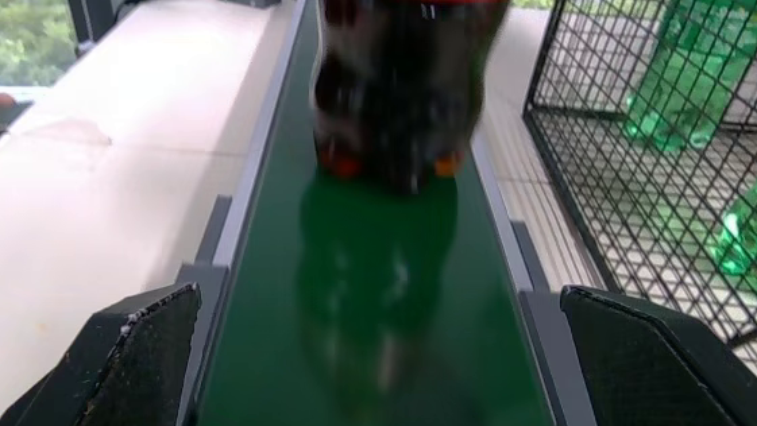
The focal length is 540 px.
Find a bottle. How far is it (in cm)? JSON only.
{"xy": [402, 85], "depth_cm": 17.5}
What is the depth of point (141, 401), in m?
0.072
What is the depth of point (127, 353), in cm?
6.9
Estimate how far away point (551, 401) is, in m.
0.123
